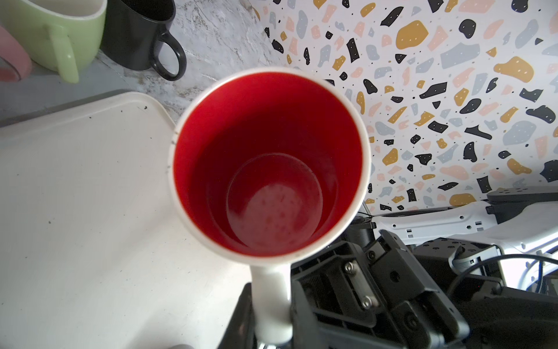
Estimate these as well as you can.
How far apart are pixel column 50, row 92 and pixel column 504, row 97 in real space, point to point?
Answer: around 88.0 cm
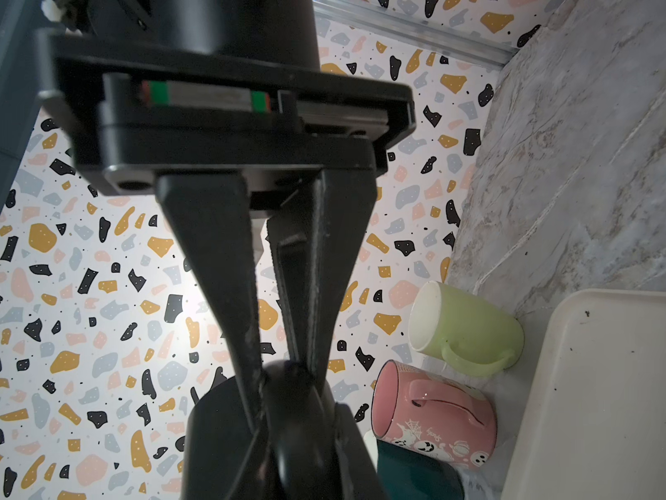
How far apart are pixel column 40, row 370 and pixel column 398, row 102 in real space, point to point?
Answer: around 81.0 cm
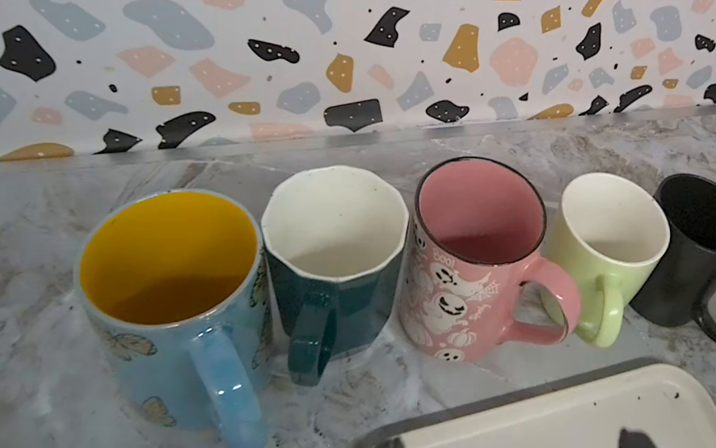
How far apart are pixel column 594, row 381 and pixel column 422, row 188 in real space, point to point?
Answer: around 18.7 cm
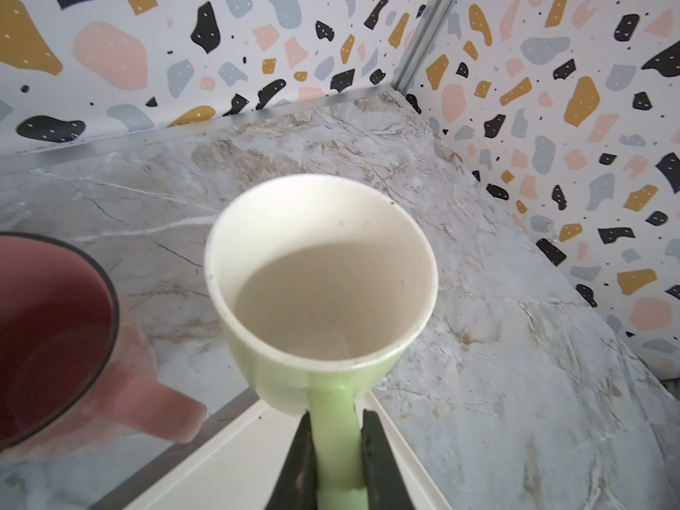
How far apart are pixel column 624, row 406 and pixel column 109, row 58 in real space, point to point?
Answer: around 73.0 cm
